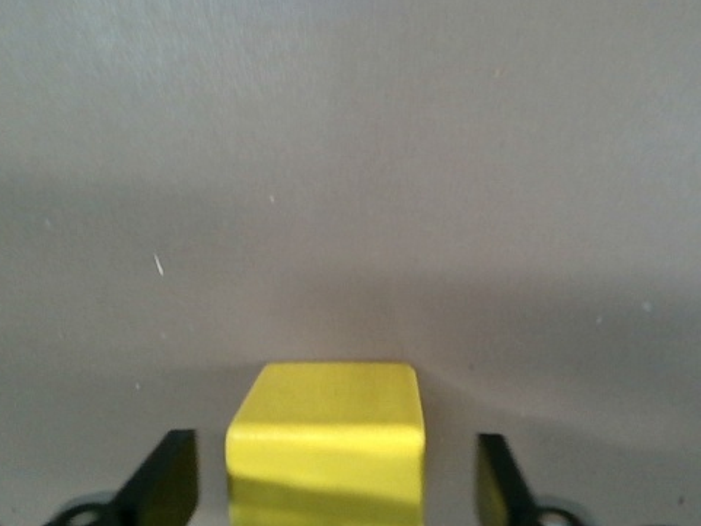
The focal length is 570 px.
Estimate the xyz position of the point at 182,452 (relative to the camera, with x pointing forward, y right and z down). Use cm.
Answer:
(14.7, -4.3, 4.8)

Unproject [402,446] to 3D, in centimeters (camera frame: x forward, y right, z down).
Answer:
(13.5, 1.3, 4.4)

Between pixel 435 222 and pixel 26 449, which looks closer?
pixel 435 222

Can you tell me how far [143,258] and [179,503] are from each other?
8.1cm

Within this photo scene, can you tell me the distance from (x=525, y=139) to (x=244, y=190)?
9.1cm

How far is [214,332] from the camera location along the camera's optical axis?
0.631 ft

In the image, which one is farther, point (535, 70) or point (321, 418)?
point (535, 70)

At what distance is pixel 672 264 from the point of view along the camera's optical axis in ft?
0.575

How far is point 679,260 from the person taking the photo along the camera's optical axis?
175mm

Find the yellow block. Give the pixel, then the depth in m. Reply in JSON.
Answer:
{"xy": [328, 483], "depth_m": 0.137}

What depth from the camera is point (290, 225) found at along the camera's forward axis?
0.184 metres

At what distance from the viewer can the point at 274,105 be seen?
0.585 feet

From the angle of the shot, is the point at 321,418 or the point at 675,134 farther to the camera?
the point at 675,134

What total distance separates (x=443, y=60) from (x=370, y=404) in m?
0.105

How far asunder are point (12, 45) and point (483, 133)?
15.3cm

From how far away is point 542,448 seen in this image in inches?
7.44

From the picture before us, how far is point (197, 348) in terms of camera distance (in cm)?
19.4

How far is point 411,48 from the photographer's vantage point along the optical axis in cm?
17.2
